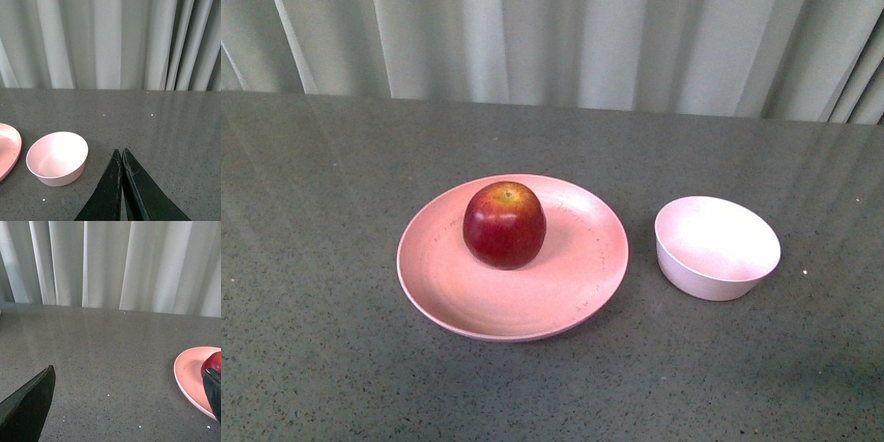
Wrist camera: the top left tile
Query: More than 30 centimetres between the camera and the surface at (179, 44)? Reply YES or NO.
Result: YES
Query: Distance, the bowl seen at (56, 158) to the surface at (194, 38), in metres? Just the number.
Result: 0.53
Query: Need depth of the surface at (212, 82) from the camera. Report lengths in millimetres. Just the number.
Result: 689
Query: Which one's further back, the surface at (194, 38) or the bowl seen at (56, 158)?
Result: surface at (194, 38)
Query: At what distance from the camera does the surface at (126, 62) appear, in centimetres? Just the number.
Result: 64
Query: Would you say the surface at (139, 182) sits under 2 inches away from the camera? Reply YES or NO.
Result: NO
